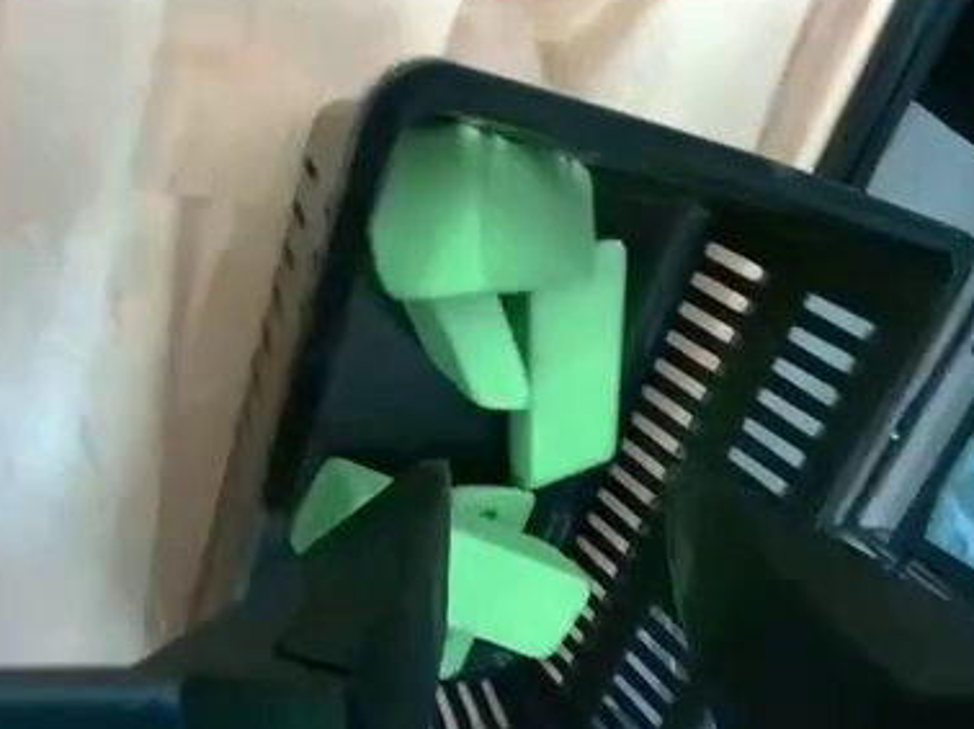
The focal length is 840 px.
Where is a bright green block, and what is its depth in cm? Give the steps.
Position in the image: (462, 328)
Edge pixels: (435, 364), (513, 338)
Apparent span = √((513 − 435)² + (364 − 338)²) = 82 px
Actual span ≈ 1.5 cm
Depth = focal length × actual span ÷ apparent span = 840 × 1.5 ÷ 82 = 15.4 cm
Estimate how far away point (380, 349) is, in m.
0.157
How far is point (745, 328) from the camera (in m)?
0.168
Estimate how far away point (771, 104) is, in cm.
17.5
